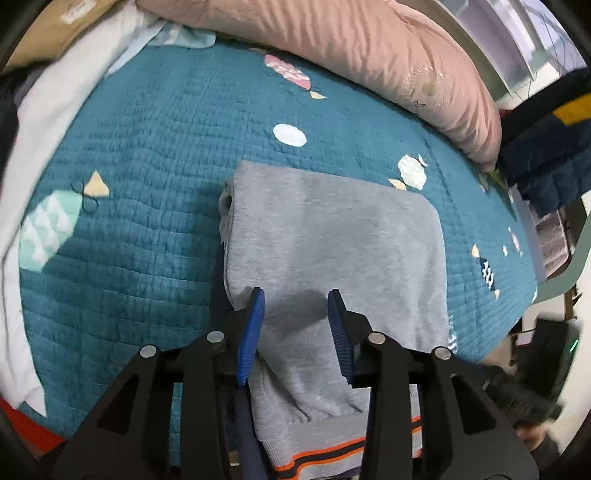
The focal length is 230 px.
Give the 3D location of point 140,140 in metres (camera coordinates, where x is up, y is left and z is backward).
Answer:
(0.098, 0.155, -0.172)

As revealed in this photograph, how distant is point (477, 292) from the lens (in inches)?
12.19

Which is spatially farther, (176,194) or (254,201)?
(176,194)

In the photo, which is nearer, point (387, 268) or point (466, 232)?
point (387, 268)

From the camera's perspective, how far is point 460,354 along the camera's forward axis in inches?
9.51

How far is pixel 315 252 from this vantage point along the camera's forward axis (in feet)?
0.460

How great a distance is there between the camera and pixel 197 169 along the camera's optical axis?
7.52 inches

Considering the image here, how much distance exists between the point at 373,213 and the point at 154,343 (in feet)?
0.612

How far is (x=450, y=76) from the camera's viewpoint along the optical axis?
31.2cm

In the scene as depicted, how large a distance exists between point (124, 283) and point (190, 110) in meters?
0.197

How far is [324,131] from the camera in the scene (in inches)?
11.08

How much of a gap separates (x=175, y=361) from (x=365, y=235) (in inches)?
5.25

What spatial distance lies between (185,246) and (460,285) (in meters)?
0.381

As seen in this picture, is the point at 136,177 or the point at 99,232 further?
the point at 136,177

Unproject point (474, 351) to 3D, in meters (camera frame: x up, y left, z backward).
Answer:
(-0.194, -0.306, -0.259)

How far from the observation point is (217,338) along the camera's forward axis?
0.244 ft

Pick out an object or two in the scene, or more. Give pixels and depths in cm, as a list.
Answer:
- teal quilt (148,155): 17.3 cm
- grey sweatshirt (332,236): 14.6 cm
- pink duvet (369,55): 29.2 cm

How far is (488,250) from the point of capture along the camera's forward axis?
1.292 feet
